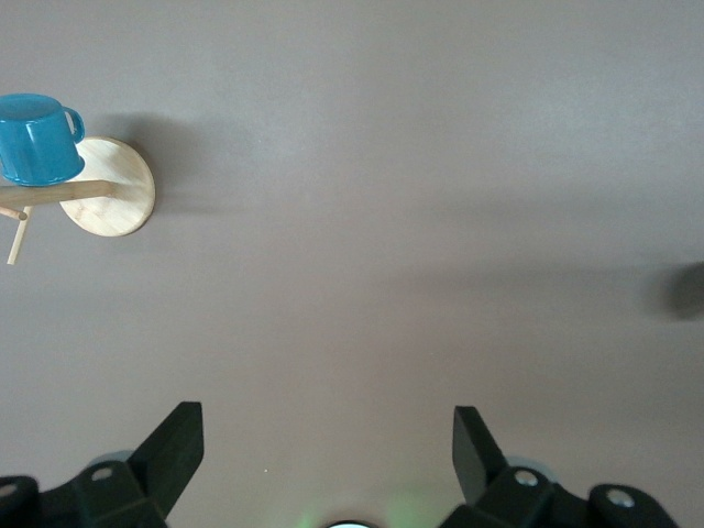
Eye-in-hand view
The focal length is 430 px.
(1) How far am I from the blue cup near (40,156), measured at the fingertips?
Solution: The fingertips are 43.5 centimeters from the blue cup near (40,156).
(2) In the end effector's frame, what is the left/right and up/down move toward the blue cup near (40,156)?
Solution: To line the gripper up with the blue cup near (40,156) in its own frame, it should move 30.5 centimeters to the left and 15.1 centimeters up.
